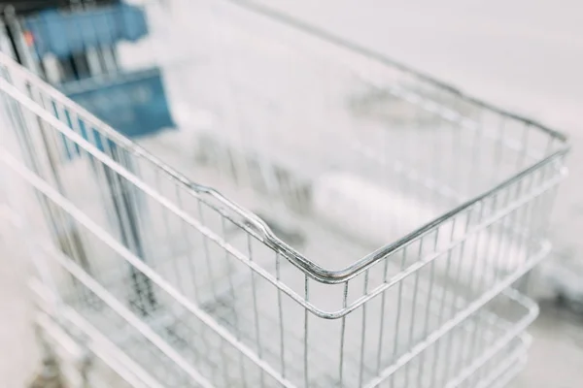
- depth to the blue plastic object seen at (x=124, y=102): 2.16 m
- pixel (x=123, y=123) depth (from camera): 2.19 m
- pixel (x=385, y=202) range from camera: 2.33 m
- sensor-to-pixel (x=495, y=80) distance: 2.43 m
